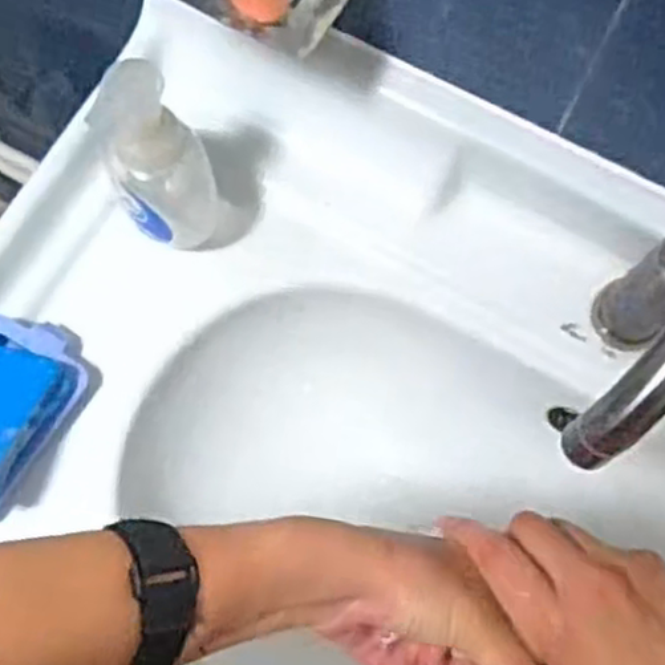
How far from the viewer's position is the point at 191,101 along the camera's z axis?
0.672m

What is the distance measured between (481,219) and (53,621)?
17.31 inches

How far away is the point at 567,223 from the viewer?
637mm

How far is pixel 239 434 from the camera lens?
708 mm

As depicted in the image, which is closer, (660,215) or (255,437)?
(660,215)

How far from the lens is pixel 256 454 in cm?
71.8

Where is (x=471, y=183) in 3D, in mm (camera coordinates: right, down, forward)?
(96, -103, 651)

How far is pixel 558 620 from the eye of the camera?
1.314 feet

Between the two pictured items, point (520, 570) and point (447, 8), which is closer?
point (520, 570)

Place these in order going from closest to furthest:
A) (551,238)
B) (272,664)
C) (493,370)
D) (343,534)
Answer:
(343,534) < (272,664) < (551,238) < (493,370)

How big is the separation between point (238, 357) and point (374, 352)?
0.105 metres

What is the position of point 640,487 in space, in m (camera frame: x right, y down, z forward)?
(0.227, 0.116, 0.698)

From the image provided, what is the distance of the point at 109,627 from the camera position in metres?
0.320

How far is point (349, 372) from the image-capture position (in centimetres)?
71.6

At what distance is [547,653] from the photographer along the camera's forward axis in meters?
0.404

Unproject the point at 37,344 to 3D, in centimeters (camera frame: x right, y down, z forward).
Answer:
(-19.7, 0.8, 61.2)

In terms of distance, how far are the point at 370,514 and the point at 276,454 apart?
9.4cm

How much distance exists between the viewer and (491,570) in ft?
1.383

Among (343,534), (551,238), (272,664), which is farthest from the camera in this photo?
(551,238)

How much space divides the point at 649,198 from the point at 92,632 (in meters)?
0.449

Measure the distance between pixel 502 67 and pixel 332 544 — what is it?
35.0 cm

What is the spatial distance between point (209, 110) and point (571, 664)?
450 mm

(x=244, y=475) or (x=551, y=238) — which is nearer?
(x=551, y=238)
